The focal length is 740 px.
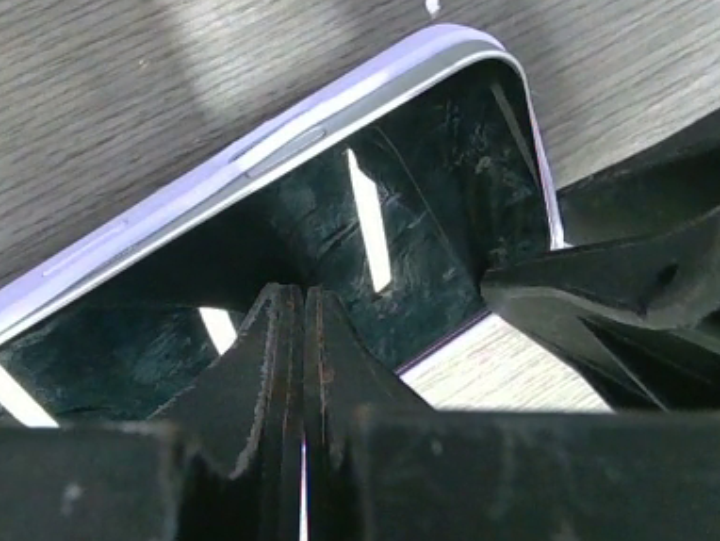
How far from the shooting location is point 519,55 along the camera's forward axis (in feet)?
0.550

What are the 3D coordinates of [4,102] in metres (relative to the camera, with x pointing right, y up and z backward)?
(-0.063, 0.030, -0.126)

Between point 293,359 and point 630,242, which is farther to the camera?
point 630,242

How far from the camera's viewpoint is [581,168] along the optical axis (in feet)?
0.631

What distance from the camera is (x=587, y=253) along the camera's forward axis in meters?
0.138

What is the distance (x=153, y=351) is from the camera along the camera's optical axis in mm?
148

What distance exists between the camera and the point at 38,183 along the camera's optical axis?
13.5cm

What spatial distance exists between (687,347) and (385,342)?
0.067 m

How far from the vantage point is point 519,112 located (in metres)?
0.156

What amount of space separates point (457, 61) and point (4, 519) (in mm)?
129

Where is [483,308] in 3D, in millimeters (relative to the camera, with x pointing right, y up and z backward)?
(30, -9, -182)

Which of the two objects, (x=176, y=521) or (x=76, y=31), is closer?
(x=176, y=521)

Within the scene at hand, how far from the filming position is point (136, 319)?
143mm

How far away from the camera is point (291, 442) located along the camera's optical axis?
0.283ft

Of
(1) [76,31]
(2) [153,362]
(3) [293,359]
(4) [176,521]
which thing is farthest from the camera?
(2) [153,362]

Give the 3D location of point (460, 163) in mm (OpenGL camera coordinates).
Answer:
(21, 23, -156)

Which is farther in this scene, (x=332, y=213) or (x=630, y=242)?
(x=332, y=213)

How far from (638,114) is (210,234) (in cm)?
11.8

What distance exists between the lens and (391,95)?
0.144 meters

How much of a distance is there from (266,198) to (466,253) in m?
0.052

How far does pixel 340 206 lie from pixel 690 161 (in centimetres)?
6.6

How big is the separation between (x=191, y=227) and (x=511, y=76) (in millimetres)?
71

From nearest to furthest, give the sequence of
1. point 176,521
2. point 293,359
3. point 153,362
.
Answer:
point 176,521, point 293,359, point 153,362
